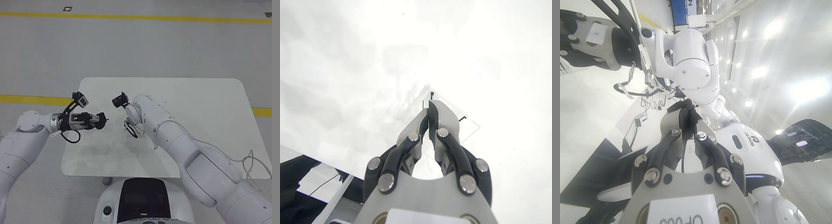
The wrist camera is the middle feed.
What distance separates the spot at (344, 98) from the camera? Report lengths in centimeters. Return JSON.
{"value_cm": 19}
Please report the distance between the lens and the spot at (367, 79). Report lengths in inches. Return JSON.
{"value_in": 7}
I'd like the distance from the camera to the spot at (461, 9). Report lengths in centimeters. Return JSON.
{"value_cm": 12}
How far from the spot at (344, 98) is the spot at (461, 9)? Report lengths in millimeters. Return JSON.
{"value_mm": 217}
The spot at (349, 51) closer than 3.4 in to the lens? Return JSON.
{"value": false}
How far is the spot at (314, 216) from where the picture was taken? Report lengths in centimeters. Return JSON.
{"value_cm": 71}
